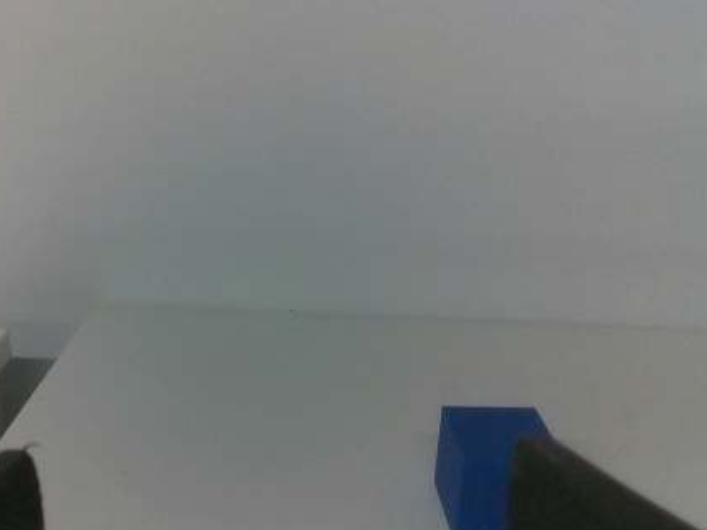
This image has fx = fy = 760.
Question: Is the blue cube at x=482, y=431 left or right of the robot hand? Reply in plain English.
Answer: I'm going with right.

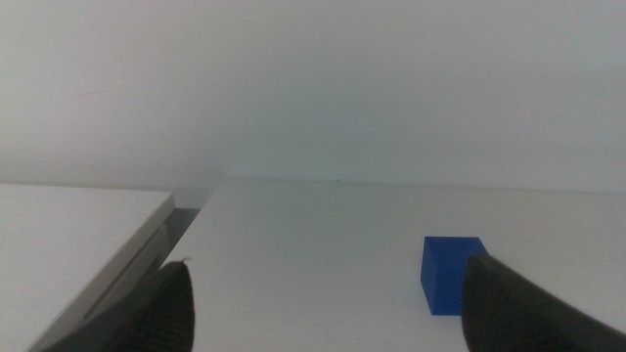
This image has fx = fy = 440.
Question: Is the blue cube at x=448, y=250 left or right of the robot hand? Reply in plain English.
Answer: I'm going with right.

